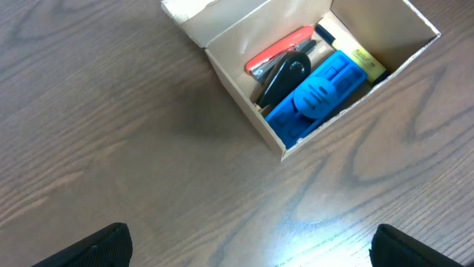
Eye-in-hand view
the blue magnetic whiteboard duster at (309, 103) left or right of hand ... right
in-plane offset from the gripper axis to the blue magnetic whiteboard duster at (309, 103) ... 2.9 in right, 0.9 in down
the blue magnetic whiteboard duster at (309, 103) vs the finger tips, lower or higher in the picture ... higher
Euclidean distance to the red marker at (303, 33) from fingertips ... 12.5 in
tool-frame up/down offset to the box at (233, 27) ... 2.5 in up
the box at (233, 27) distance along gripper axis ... 8.8 in
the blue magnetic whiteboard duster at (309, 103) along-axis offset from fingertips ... 9.4 in
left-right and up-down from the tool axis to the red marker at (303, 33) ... 2.8 in right, 2.1 in up
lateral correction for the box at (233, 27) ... 0.6 in left
